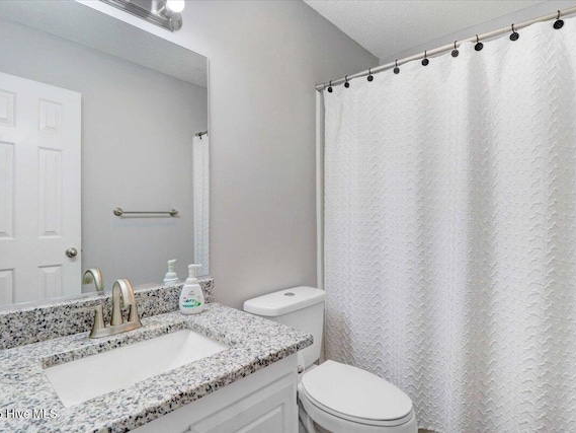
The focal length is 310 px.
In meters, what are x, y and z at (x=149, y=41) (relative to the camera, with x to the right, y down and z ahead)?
(-0.52, -0.65, 1.17)

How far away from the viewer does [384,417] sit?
109 centimetres

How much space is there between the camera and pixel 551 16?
46.9 inches

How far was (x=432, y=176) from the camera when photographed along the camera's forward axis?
1.48 m

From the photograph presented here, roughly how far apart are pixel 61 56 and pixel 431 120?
4.86 feet

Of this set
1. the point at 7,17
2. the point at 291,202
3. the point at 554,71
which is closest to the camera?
the point at 7,17

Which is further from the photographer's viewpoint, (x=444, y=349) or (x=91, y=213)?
(x=444, y=349)

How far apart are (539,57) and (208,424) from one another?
1675 mm

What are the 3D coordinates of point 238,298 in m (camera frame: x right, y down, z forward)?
(-0.23, 0.38, 1.45)

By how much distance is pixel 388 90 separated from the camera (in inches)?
63.2

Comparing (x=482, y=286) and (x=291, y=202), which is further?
(x=291, y=202)

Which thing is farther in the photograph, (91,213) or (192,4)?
(192,4)

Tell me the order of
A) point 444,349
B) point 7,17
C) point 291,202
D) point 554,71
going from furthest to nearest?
point 291,202, point 444,349, point 554,71, point 7,17

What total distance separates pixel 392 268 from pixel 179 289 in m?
1.02

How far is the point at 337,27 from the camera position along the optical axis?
6.62 ft

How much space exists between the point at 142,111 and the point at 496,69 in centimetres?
145

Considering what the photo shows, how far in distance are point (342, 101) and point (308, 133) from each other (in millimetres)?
260

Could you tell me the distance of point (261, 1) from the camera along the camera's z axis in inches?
61.4

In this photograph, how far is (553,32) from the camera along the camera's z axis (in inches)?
47.1

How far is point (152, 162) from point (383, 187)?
3.61 ft

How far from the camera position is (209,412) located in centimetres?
72

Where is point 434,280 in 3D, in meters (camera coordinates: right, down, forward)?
(0.70, 0.30, 1.48)

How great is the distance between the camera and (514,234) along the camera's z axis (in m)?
1.27
